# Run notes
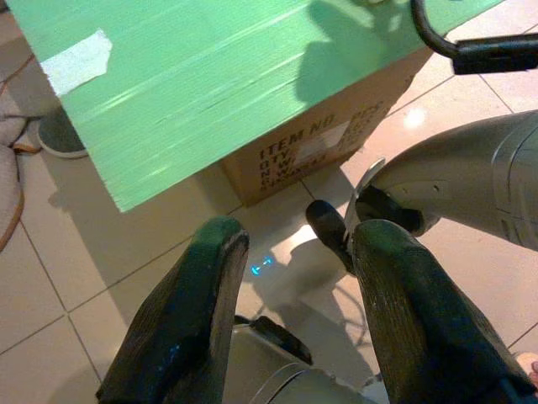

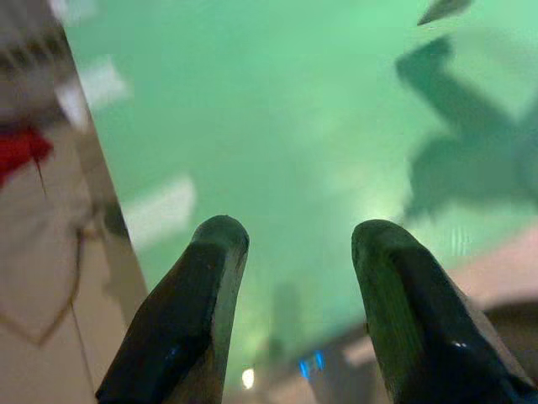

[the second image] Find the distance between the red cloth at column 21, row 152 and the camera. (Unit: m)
0.816

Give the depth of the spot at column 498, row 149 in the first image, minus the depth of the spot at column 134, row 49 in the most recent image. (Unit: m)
-0.045

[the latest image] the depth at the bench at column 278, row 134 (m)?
0.233

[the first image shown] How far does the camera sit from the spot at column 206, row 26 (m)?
0.242

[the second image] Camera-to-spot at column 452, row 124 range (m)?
0.228

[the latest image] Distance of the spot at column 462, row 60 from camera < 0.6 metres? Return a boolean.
True

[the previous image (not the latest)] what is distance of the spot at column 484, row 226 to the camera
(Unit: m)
0.273

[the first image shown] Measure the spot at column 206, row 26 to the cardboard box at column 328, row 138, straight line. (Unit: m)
0.342

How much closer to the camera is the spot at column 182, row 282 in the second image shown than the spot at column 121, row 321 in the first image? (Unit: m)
0.597

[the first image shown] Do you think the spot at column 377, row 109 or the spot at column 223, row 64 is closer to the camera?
spot at column 223, row 64

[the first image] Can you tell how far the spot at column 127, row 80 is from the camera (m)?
0.230

